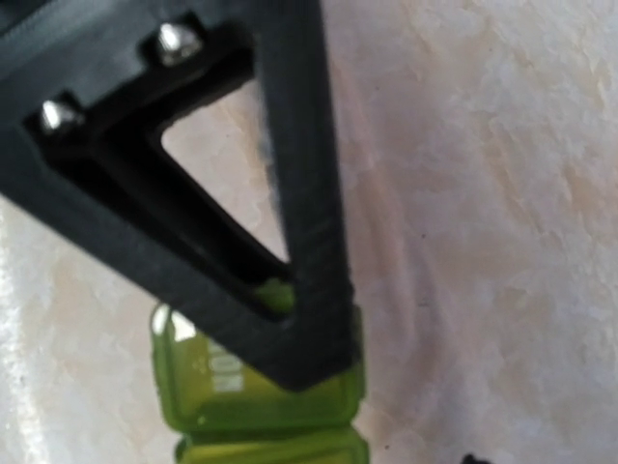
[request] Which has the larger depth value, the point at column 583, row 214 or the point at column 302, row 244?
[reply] The point at column 583, row 214
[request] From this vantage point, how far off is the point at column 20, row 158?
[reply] 2.7 inches
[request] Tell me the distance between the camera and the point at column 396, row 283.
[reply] 9.8 inches
